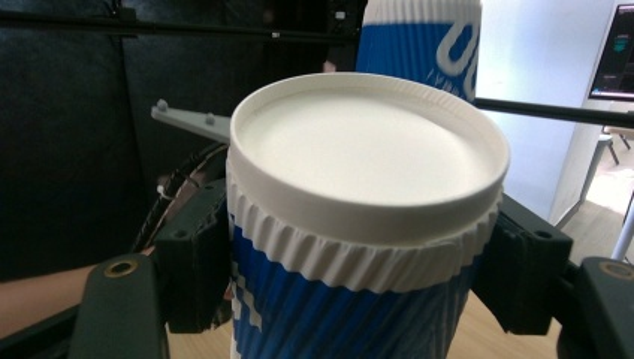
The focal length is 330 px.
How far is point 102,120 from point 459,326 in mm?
1206

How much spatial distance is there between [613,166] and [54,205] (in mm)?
3957

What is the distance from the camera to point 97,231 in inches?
47.04

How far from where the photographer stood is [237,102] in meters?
1.363

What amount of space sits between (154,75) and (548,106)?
4.388ft

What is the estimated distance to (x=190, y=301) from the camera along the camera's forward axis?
7.1cm

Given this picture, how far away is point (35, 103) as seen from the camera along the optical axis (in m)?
0.970

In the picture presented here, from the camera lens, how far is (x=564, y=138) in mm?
1468

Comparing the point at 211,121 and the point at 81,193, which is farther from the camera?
the point at 81,193

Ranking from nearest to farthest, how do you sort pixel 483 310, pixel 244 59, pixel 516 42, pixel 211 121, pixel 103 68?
pixel 211 121 → pixel 483 310 → pixel 103 68 → pixel 244 59 → pixel 516 42

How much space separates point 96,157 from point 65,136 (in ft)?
0.366

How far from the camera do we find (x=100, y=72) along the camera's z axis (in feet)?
3.480

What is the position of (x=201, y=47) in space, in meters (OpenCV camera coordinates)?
(-0.432, -0.495, 1.215)

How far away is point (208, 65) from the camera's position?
125.1cm

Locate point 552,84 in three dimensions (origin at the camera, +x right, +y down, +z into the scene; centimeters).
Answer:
(104.4, -41.8, 142.6)

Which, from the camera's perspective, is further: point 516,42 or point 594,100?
point 516,42

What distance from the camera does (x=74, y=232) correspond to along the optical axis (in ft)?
3.752

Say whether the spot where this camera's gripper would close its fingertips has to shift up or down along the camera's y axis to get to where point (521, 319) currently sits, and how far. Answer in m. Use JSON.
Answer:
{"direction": "down", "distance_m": 0.025}

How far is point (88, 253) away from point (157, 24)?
0.859 m

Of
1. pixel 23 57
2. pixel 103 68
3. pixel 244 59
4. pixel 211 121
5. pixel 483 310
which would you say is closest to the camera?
pixel 211 121

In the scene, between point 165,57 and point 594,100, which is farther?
point 594,100

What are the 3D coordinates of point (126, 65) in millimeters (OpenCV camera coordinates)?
(-647, -388, 1100)

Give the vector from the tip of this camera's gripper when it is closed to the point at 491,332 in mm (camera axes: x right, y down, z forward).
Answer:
(209, 185, 290)

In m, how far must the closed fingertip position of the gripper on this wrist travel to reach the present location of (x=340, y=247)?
0.057

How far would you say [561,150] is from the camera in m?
1.485

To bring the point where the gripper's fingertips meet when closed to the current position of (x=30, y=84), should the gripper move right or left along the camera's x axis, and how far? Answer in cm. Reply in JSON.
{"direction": "left", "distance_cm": 85.0}

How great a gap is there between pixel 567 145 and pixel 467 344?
1487 mm
